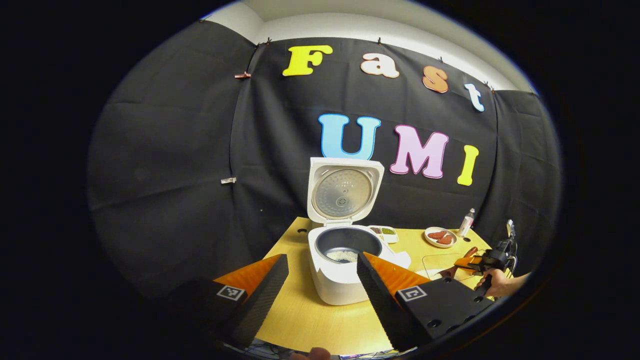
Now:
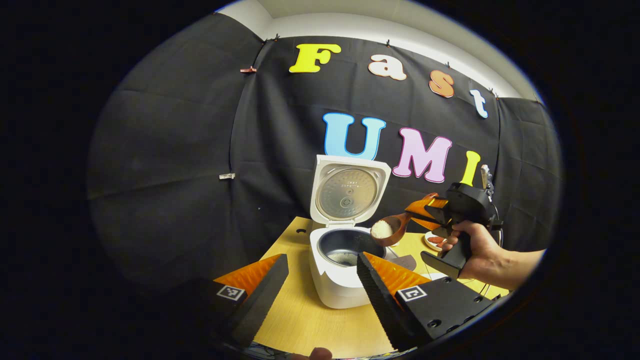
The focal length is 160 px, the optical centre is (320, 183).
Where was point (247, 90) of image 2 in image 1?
[242, 96]
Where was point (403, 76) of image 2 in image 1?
[396, 73]
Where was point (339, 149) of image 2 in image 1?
[336, 149]
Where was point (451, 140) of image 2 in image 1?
[447, 135]
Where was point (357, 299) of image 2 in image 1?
[354, 295]
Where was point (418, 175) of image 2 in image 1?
[416, 171]
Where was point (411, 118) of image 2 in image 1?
[406, 115]
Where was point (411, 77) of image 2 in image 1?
[404, 74]
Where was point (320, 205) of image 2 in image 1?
[317, 205]
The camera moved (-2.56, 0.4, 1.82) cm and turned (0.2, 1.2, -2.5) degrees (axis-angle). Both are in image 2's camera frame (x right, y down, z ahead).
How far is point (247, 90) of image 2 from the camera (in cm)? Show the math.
Same point in image 1: (242, 96)
Lens distortion: too large to triangulate
Estimated depth: about 70.2 cm
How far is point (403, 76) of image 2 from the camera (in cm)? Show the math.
Same point in image 1: (396, 73)
Lens distortion: too large to triangulate
Estimated depth: about 64.3 cm
